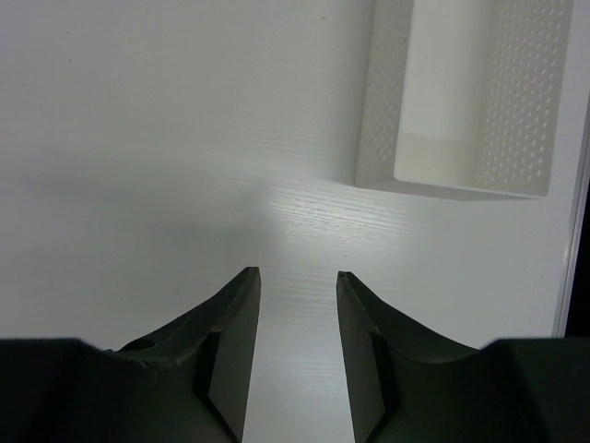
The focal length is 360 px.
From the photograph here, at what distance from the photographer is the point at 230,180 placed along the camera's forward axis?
0.33 meters

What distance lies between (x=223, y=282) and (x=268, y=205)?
8.2 centimetres

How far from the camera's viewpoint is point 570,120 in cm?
37.1

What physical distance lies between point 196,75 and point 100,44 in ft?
0.28

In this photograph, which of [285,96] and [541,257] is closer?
[285,96]

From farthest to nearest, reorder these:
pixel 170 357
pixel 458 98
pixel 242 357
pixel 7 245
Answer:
pixel 458 98, pixel 7 245, pixel 242 357, pixel 170 357

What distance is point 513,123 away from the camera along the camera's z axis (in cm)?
30.8

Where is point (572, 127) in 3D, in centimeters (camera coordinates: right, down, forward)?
(28.2, -10.2, 37.2)

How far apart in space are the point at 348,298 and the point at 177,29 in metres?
0.31

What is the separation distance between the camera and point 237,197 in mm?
330

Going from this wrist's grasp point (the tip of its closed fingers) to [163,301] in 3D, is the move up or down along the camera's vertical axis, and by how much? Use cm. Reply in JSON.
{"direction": "down", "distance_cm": 4.6}

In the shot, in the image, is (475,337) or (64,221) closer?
(64,221)

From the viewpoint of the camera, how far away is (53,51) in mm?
304

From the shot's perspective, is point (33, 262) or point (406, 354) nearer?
point (406, 354)

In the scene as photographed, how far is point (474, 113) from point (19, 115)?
41.2 centimetres

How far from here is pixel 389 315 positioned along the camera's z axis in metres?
0.10

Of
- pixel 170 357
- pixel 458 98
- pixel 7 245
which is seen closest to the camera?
pixel 170 357

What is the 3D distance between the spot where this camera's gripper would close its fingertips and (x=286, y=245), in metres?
0.19

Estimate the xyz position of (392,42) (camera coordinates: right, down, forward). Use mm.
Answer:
(70, -141, 278)

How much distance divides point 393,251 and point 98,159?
281mm

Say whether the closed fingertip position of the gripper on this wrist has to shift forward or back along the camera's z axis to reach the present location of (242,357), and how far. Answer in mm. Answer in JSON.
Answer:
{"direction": "back", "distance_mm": 40}

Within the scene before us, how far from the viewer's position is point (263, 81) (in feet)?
1.07

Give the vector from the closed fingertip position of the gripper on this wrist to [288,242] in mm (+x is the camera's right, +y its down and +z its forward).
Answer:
(-10, -6, 189)

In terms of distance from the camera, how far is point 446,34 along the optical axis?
0.35 metres

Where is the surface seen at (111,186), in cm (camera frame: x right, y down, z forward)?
(-16.6, -3.4, 31.5)

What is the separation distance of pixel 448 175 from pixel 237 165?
20.4 cm

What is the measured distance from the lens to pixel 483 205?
0.36 meters
